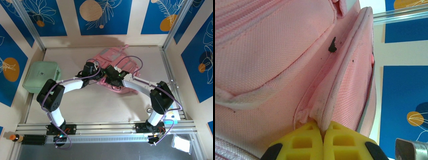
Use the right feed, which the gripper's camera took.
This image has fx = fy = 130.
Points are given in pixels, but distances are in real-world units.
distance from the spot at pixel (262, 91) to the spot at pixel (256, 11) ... 1.7 inches
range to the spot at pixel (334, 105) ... 3.4 inches
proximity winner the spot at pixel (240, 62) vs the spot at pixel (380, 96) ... the spot at pixel (240, 62)
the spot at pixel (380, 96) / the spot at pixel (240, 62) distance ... 25.6 inches
